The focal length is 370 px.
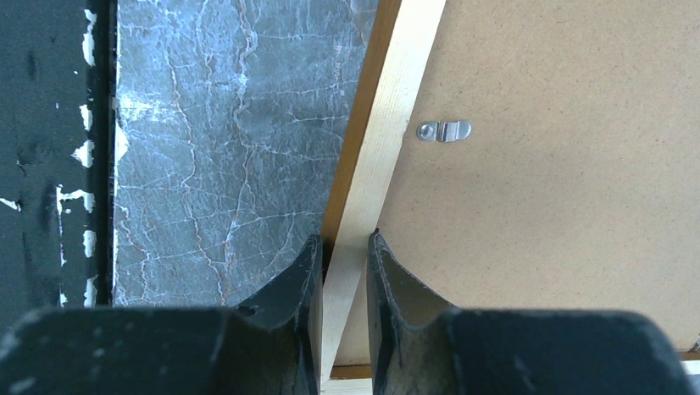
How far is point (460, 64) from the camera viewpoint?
0.135 m

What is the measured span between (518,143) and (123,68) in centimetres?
15.0

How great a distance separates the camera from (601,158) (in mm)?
173

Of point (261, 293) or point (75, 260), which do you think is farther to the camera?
point (75, 260)

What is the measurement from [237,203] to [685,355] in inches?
13.74

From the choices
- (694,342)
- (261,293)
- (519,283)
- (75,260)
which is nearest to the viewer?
(261,293)

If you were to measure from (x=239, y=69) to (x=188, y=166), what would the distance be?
0.126ft

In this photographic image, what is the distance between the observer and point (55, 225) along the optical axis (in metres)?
0.125

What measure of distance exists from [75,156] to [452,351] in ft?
0.439

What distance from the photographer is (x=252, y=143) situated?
0.134 meters

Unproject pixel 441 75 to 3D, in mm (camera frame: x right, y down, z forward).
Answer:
(34, -45, 135)

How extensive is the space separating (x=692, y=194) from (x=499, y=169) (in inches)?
5.39

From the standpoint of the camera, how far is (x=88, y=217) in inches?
5.00

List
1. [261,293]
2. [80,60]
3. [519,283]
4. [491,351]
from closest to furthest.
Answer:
[491,351]
[261,293]
[80,60]
[519,283]

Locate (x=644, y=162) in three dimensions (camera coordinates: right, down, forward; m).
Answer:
(0.148, -0.018, 0.183)

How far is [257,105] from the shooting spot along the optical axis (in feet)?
0.423

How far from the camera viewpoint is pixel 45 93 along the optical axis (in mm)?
110

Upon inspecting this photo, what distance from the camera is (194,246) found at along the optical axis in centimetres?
14.3

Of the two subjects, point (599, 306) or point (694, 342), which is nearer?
point (599, 306)

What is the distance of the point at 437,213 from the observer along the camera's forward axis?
0.524ft

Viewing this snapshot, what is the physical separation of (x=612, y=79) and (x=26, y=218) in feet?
0.758

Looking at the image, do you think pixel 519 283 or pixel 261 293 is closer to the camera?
pixel 261 293

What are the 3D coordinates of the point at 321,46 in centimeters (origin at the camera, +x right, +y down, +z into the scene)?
(-1.0, -5.3, 12.8)
